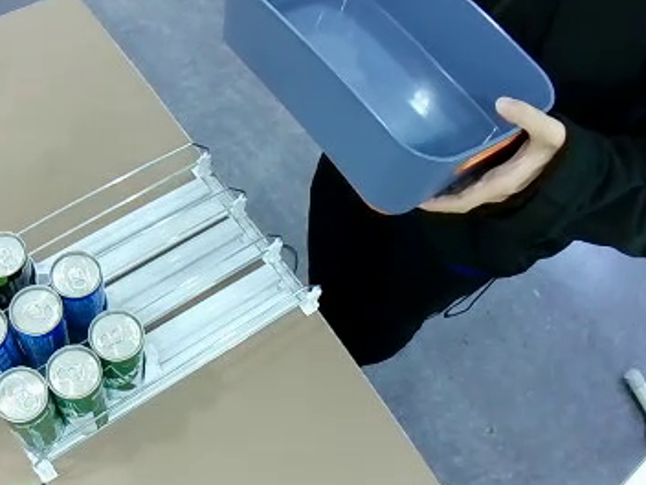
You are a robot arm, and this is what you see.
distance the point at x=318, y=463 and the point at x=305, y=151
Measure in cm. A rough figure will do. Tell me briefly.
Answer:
Approximately 145 centimeters.
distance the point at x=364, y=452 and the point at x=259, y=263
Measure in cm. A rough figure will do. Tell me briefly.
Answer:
Approximately 26 centimeters.
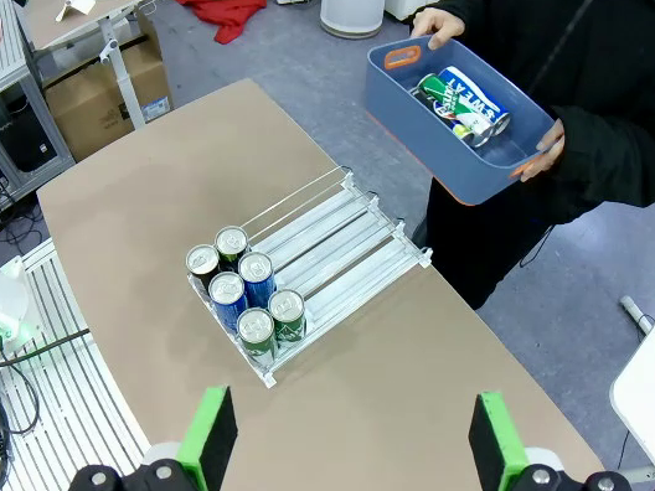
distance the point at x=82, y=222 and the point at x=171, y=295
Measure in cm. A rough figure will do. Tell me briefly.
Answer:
Approximately 28 centimeters.
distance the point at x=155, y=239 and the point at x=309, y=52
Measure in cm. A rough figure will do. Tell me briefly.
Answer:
Approximately 204 centimeters.
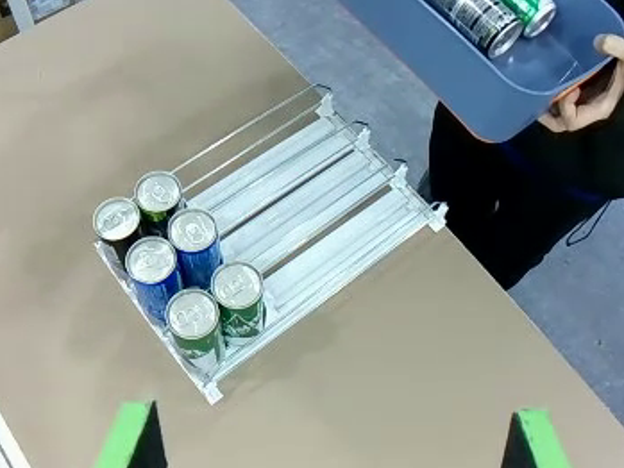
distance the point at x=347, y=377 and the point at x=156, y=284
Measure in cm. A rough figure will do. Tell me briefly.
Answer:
Approximately 25 centimeters.
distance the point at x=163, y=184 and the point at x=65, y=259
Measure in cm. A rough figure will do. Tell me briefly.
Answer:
Approximately 19 centimeters.
